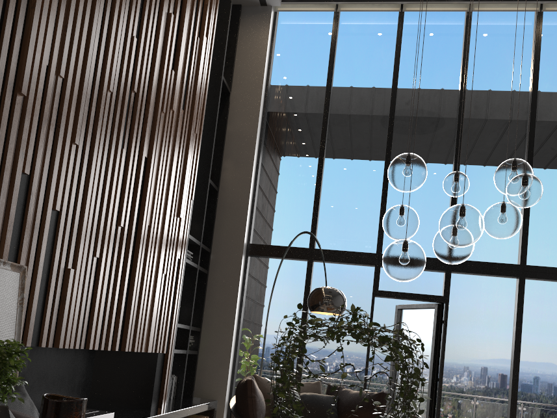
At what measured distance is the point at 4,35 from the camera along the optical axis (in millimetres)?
2997

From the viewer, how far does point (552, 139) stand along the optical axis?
7.37 meters

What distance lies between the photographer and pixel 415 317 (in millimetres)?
7380

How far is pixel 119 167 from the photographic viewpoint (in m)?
4.32

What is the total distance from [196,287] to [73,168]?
12.4 ft

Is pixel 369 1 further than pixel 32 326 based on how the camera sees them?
Yes

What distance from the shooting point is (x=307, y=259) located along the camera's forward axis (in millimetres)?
7329

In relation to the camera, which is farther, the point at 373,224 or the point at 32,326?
the point at 373,224

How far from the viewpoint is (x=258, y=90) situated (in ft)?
25.8

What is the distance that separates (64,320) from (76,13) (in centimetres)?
191

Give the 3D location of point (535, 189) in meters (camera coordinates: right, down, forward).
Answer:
(1.37, -0.10, 3.10)

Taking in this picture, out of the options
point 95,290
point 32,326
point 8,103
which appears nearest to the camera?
point 8,103

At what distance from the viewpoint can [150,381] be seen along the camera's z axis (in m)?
5.24

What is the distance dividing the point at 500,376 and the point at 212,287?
3.71 metres

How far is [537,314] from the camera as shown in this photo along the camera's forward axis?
683cm

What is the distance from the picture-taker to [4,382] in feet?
4.57

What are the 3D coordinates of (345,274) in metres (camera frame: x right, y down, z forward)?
(0.86, 0.84, 7.31)

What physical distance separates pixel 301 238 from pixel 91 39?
13.9ft

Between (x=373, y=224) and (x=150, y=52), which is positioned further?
(x=373, y=224)

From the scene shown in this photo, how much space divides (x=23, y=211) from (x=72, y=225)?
1.74 feet

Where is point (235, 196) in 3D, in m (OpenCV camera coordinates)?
(-0.56, -0.15, 7.52)

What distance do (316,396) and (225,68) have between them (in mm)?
4670

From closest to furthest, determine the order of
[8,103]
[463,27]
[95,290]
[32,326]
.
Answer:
[8,103]
[32,326]
[95,290]
[463,27]
